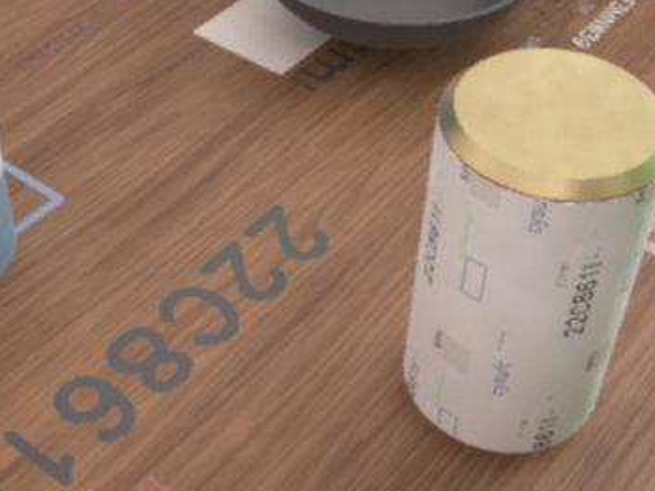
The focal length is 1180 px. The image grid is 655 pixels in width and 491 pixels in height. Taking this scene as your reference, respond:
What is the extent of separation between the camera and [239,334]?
43.0 cm

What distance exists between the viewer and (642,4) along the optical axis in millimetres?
592

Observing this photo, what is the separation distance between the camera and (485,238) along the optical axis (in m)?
0.333

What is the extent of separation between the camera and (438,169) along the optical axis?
340 millimetres
